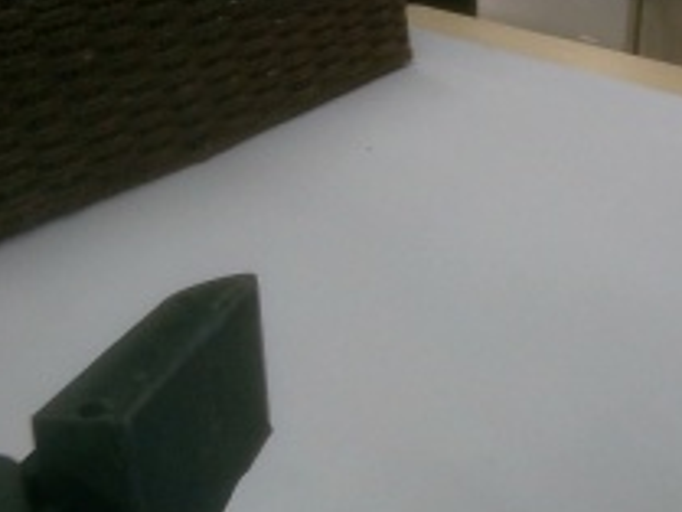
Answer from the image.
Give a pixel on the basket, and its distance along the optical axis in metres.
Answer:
(70,83), 0.39 m
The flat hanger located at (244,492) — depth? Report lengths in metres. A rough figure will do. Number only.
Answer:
not visible
